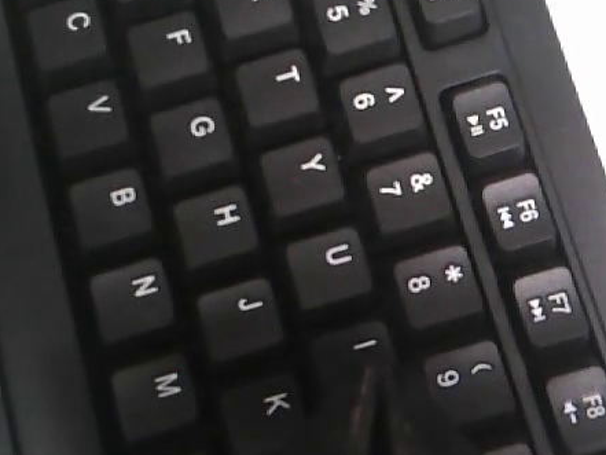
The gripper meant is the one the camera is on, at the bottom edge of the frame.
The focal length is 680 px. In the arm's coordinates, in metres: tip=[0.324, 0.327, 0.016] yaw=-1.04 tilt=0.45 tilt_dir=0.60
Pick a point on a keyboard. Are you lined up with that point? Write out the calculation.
Keyboard: at (238, 180)
Where the gripper would land: (379, 442)
Offset right in the image ≈ -0.029 m
Offset up in the image ≈ 0.051 m
Image right, in the arm's axes = (cos(yaw), sin(yaw)) = (cos(-1.04), sin(-1.04)) = (0.506, -0.862)
Image up, in the arm's axes = (-sin(yaw), cos(yaw)) = (0.862, 0.506)
Move = offset right · image right + offset up · image up = -0.029 · (0.506, -0.862) + 0.051 · (0.862, 0.506) = (0.029, 0.051) m
Target = tip + move = (0.324, 0.327) + (0.029, 0.051) = (0.353, 0.378) m
Distance to move = √(0.029² + 0.051²) = 0.059 m
Lined up (within 0.02 m)? 0.059 ≥ 0.02, so no
